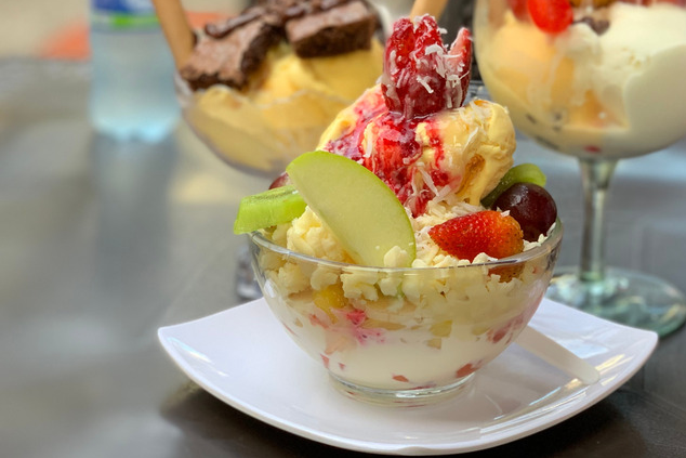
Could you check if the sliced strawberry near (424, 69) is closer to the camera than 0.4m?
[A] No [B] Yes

A

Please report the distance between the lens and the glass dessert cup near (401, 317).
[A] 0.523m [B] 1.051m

A

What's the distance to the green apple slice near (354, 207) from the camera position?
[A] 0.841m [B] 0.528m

B

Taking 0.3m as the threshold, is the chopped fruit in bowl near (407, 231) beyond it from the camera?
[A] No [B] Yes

B

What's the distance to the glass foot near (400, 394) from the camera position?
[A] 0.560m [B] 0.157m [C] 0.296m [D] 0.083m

A

